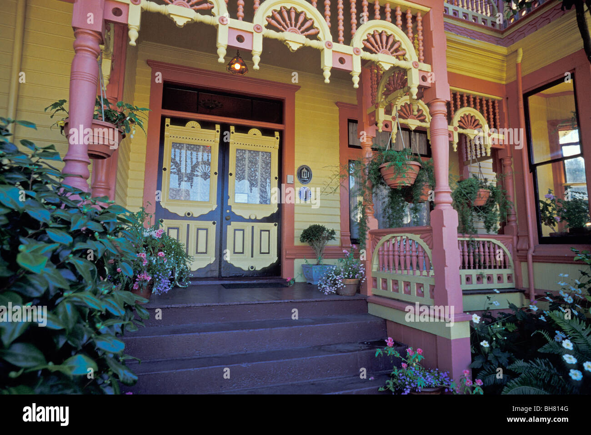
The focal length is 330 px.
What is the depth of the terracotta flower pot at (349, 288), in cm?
362.9
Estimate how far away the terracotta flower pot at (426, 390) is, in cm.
236.7
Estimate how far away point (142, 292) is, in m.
3.230
